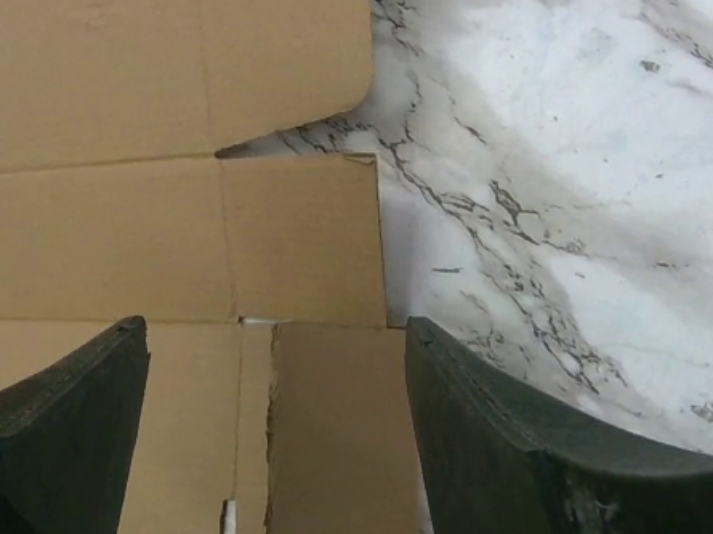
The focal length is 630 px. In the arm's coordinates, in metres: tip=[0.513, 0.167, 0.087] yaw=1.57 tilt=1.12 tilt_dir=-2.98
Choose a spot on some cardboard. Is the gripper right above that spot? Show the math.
Cardboard: pixel (322, 390)
Going straight down, the gripper lands at: (341, 348)
Gap right in the picture ≈ -0.006 m
Gap up in the picture ≈ -0.013 m
Picture right, in the arm's axes = (cos(yaw), sin(yaw)) = (cos(1.57), sin(1.57)) = (0.001, 1.000)
Picture up, in the arm's axes = (-sin(yaw), cos(yaw)) = (-1.000, 0.001)
Move = gap right × picture right + gap up × picture up = -0.006 × (0.001, 1.000) + (-0.013) × (-1.000, 0.001) = (0.013, -0.006) m
Target = tip + move = (0.513, 0.167) + (0.013, -0.006) = (0.526, 0.161) m
Distance to move = √(0.013² + (-0.006)²) = 0.014 m
Lined up (within 0.02 m)? 0.014 < 0.02, so yes
